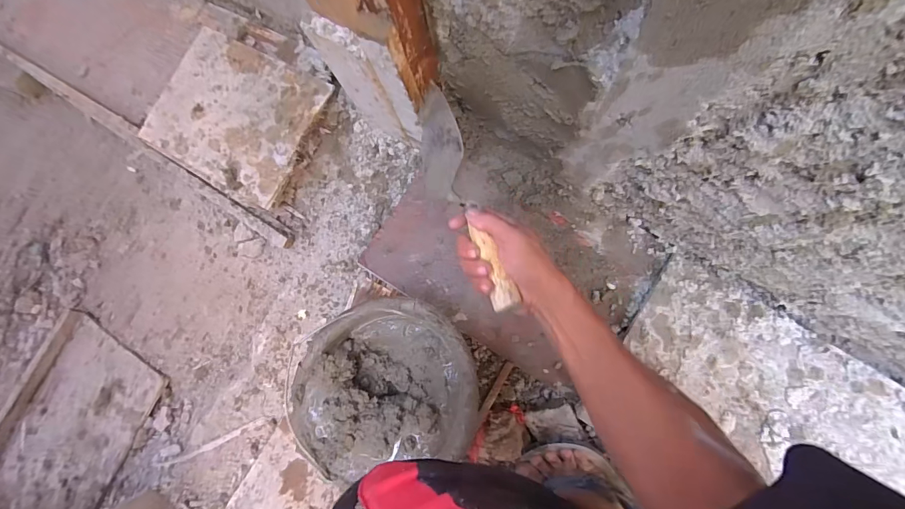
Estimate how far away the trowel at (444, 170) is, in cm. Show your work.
Opposite edges: (424, 96), (502, 312)
Actual size ≈ 26.6 cm
Apparent size = √((502 − 424)² + (312 − 96)²) = 230 px
Focal length ≈ 400 px
Depth = focal length × actual size ÷ apparent size = 400 × 26.6 ÷ 230 = 46.3 cm
